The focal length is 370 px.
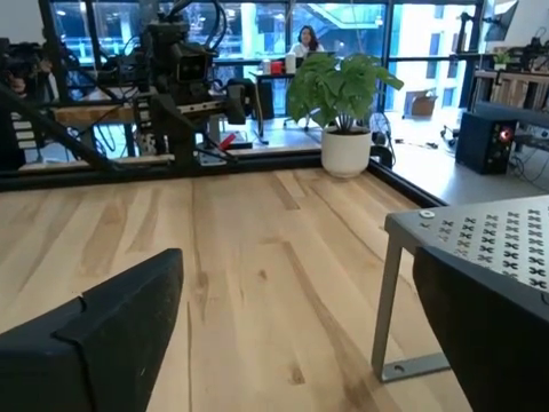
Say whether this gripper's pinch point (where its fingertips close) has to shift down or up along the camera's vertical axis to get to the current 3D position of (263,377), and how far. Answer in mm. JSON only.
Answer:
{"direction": "down", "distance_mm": 115}

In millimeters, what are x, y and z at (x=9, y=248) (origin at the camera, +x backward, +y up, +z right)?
(-478, -56, -343)

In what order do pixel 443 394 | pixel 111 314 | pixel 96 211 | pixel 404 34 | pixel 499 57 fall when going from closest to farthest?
pixel 111 314 < pixel 443 394 < pixel 96 211 < pixel 499 57 < pixel 404 34

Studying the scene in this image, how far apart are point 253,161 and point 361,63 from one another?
0.280 m

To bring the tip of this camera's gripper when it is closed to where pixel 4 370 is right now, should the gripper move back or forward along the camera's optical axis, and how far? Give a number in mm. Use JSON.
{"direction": "back", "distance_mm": 65}

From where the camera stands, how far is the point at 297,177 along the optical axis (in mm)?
726

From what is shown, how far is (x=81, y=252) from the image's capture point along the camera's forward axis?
470 mm

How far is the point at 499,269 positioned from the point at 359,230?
33.4 cm

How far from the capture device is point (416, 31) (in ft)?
14.176

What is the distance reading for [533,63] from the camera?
3.298 metres

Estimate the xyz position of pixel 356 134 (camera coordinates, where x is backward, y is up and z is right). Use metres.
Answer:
(-0.679, 0.130, 0.148)

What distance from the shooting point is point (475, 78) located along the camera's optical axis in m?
3.633

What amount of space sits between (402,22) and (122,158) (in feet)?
14.634

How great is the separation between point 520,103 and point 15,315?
13.034 ft

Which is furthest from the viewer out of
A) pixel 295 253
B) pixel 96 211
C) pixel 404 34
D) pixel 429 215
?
pixel 404 34

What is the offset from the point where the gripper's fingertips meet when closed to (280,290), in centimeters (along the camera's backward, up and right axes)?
(-28.4, -7.0, -0.3)

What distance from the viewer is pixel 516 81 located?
329.6 centimetres

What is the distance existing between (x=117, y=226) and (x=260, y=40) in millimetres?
4287

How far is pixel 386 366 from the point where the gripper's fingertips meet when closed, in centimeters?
22.9

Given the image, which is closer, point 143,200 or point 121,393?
point 121,393

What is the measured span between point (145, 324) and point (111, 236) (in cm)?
47.0

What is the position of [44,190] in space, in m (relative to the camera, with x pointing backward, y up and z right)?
(-0.677, 0.028, -0.422)

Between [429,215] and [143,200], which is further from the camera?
[143,200]

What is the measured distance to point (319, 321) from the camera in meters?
0.348

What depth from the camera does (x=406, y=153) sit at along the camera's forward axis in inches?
155.00

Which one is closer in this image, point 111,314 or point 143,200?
point 111,314

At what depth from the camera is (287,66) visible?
4.215 metres
